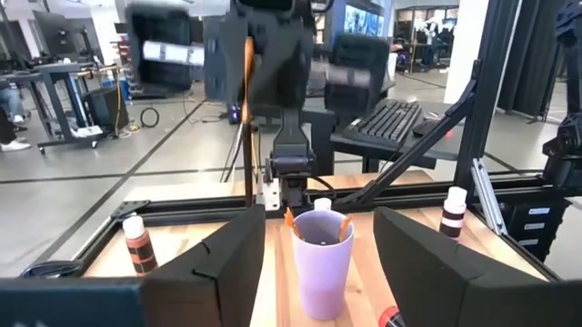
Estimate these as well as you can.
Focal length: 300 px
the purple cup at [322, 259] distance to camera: 34.5 cm.
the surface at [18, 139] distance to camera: 361.3 cm.
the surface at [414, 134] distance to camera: 81.5 cm.
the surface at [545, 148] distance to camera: 67.9 cm.
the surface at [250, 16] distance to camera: 20.8 cm.
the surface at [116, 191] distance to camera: 254.7 cm.
